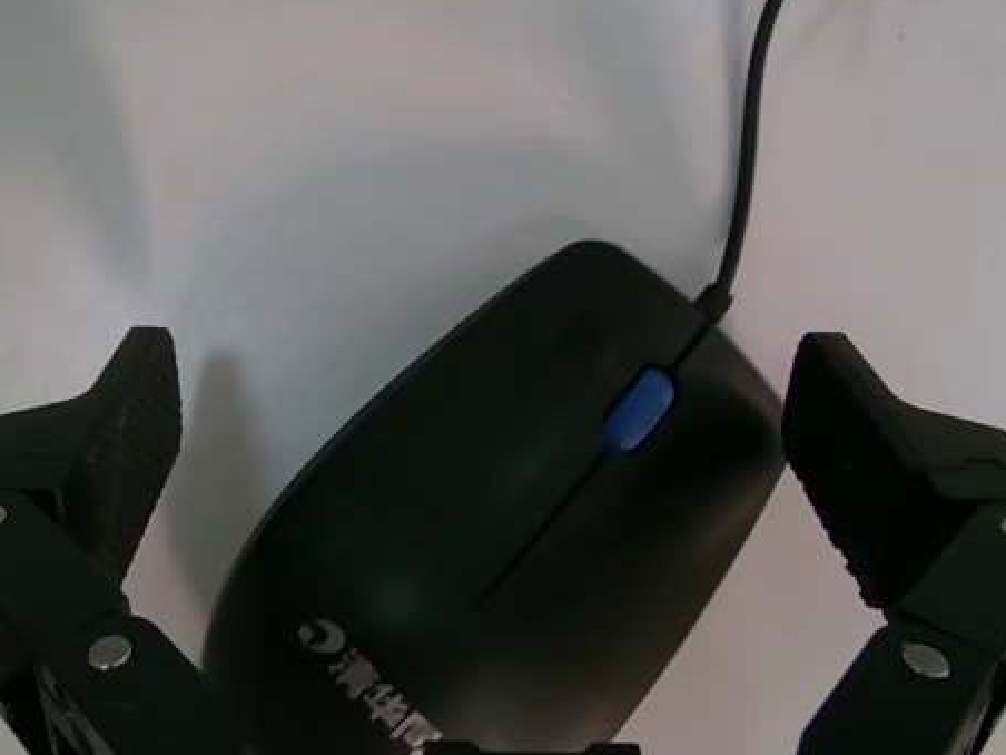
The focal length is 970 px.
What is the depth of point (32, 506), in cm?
10.0
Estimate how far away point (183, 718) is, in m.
0.073
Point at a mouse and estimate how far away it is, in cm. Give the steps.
Pixel: (492, 546)
Edges: (341, 427), (663, 669)
Size in the image = sqrt((663 - 341)^2 + (669 - 427)^2) = 403 px
Physical size: about 5.9 cm
Distance from the camera = focal length * physical size / size in the image = 970 * 5.9 / 403 = 14.2 cm
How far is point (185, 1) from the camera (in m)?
0.176
